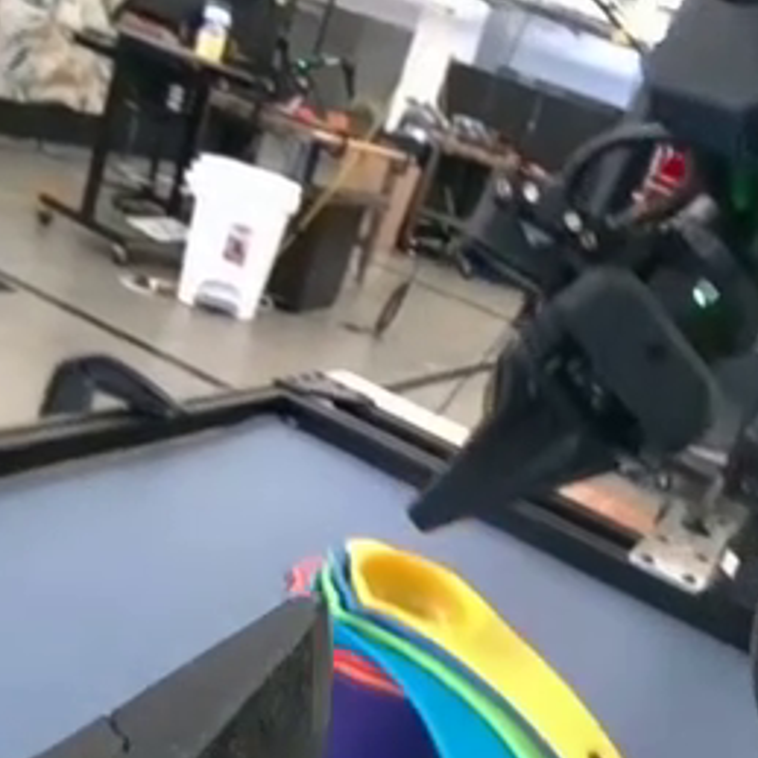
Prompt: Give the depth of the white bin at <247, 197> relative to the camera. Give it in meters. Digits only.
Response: 3.89

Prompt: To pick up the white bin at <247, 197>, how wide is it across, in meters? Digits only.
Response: 0.37

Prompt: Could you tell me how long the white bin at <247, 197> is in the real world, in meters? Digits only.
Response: 0.62

